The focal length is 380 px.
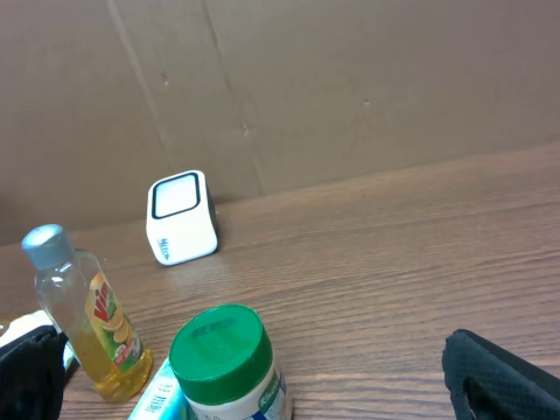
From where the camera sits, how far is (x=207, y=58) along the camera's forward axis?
0.567m

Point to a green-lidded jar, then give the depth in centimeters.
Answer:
(226, 357), 23.4 centimeters

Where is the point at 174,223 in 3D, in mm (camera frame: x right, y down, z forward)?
(-142, 18, 502)

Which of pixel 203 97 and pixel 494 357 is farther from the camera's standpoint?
pixel 203 97

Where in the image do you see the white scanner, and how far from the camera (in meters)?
[180,218], 0.504 meters

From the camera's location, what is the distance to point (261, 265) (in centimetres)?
46.5

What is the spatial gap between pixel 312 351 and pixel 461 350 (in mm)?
255

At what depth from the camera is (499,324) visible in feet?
0.995

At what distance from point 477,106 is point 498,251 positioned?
265 mm

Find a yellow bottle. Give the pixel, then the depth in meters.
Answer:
(90, 315), 0.299 meters

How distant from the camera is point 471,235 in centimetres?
41.4

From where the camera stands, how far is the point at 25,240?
0.277 metres

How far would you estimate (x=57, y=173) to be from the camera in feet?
2.317

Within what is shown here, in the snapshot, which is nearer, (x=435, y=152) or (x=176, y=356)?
(x=176, y=356)

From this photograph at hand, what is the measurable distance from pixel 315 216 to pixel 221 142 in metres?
0.211

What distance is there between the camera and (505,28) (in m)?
0.503

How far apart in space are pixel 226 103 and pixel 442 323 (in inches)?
17.37

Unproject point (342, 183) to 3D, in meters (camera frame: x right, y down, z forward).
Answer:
(0.101, -0.043, 0.619)

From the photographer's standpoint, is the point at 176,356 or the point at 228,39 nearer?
the point at 176,356

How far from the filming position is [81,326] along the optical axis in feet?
0.980
